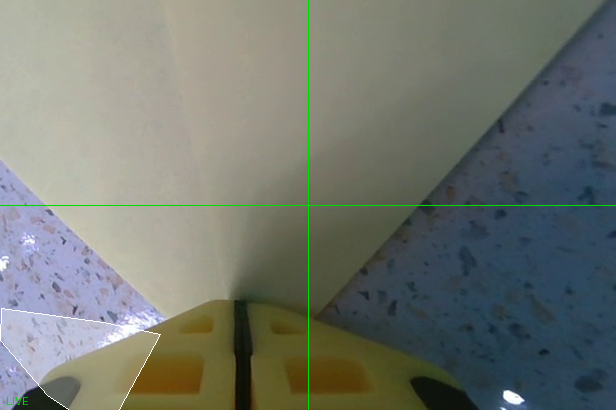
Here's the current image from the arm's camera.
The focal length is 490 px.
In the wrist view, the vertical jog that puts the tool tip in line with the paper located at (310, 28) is 5.5 cm up.
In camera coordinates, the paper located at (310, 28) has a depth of 7.4 cm.
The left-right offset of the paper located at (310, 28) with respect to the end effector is 1.0 cm right.
